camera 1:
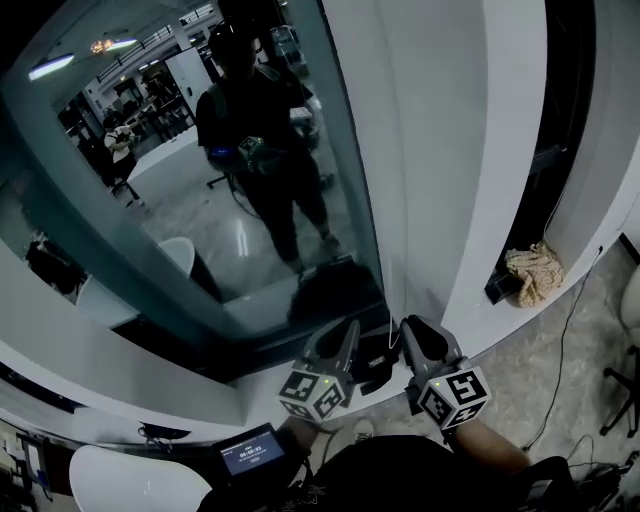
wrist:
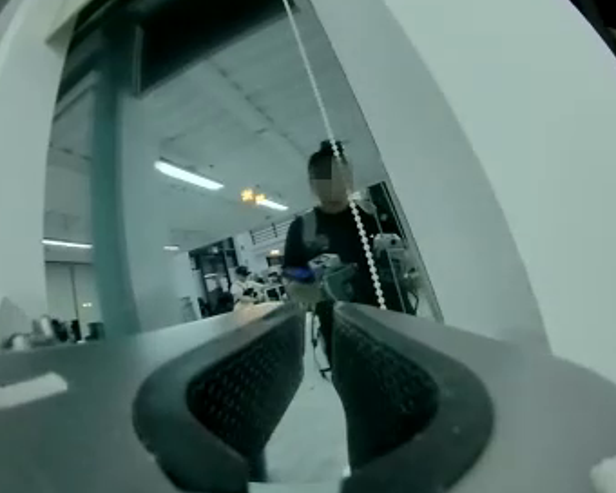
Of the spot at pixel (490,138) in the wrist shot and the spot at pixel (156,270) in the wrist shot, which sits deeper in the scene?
spot at pixel (156,270) in the wrist shot
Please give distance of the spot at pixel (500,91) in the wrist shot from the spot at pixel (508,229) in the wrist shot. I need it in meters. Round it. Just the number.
0.06
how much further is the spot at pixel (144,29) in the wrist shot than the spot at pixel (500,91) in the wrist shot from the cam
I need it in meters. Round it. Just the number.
0.78
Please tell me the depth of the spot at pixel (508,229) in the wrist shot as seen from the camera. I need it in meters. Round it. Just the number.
0.09
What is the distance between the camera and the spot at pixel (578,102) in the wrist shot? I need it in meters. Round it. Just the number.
0.07
